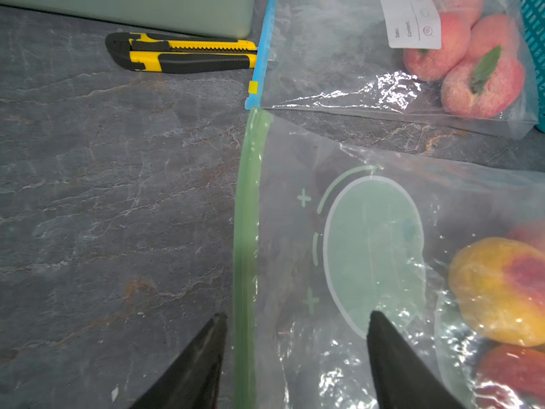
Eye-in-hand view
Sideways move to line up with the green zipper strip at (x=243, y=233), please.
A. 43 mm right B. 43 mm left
B
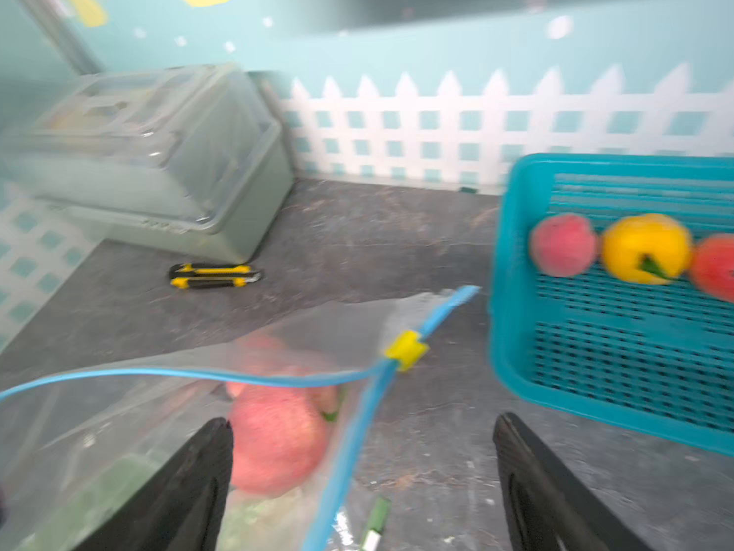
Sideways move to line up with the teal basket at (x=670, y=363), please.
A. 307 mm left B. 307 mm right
B
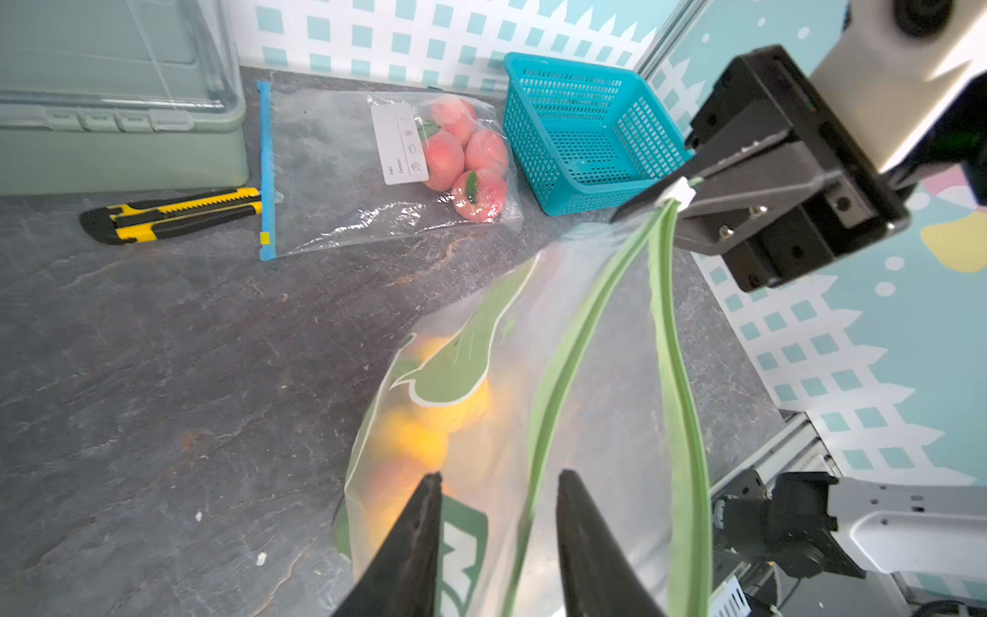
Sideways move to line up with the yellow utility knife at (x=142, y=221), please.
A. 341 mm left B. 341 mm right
A
